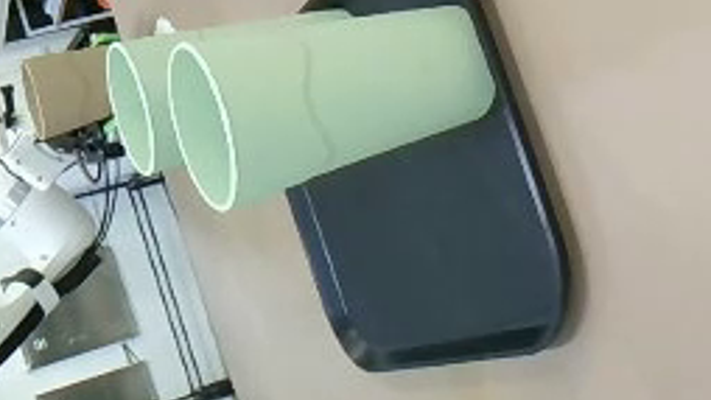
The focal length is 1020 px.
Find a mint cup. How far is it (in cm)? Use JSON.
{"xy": [281, 104], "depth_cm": 47.2}
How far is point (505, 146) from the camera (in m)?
0.538
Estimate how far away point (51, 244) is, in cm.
121.0
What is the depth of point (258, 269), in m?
0.997
